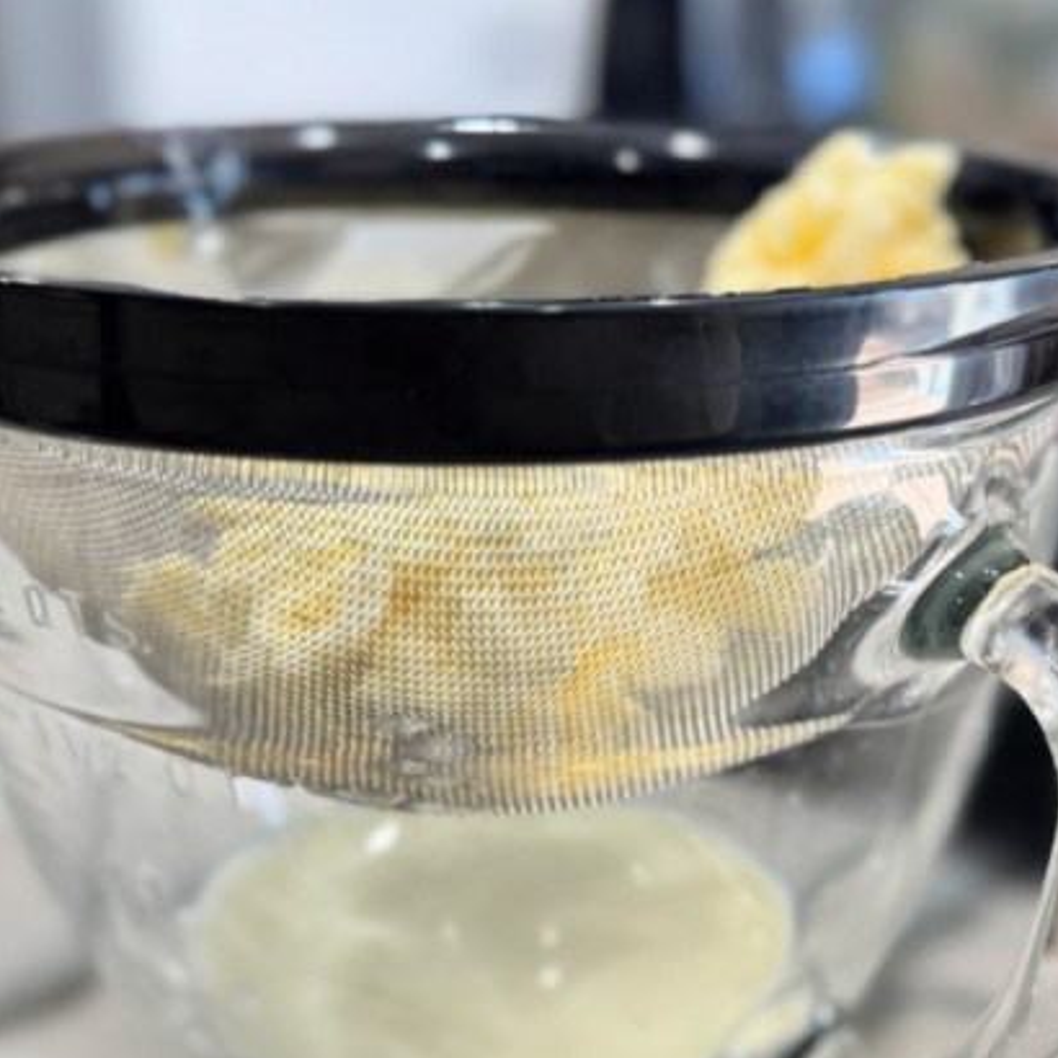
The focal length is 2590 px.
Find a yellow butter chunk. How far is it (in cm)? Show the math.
Location: (845, 220)
Edges: (705, 269), (953, 179)
Size in the image = sqrt((953 - 705)^2 + (269 - 179)^2) = 264 px
Real size: about 5.1 cm
Distance = focal length * real size / size in the image = 2590 * 5.1 / 264 = 50.0 cm
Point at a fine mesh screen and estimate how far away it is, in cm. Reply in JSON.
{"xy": [489, 599], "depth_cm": 40.3}
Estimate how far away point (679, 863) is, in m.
0.461
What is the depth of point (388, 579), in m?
0.401
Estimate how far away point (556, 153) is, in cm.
53.9
